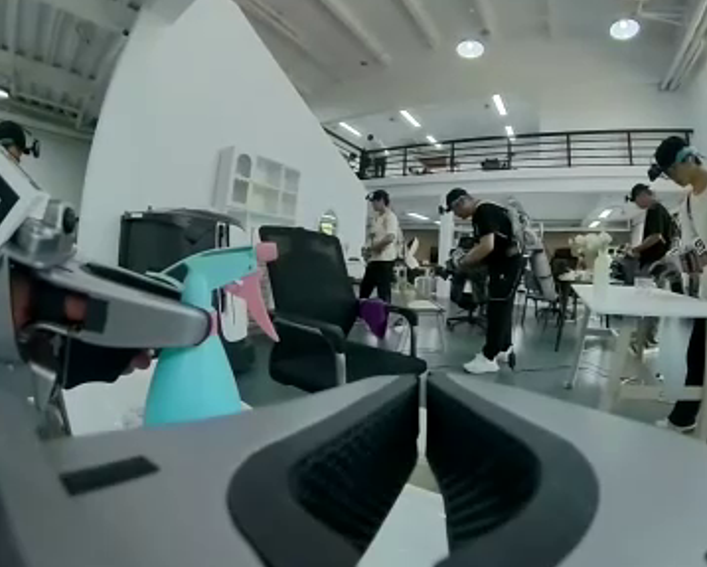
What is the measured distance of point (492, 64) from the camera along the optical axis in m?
4.674

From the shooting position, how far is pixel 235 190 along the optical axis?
118.00 inches

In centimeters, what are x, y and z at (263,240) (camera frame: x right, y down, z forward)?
(-35.2, -16.1, 116.8)

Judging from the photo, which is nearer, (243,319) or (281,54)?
(243,319)

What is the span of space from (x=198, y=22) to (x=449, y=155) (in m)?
5.245

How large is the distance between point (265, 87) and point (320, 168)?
133.2 centimetres

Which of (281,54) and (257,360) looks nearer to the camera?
(257,360)

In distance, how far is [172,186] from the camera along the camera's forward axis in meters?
2.561

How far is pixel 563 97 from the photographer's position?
407.2 centimetres

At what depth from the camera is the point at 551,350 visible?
238.5cm

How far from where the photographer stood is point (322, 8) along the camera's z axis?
181.41 inches

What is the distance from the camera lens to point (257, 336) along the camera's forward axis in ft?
9.645

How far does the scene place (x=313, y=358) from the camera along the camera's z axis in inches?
47.74

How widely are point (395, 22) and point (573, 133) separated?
14.406ft

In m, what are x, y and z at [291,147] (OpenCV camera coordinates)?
(-0.860, -1.717, 3.654)

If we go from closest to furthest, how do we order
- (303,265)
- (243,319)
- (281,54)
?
1. (303,265)
2. (243,319)
3. (281,54)

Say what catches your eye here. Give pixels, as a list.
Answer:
- bottle (192, 370)

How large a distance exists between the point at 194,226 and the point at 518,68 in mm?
6387
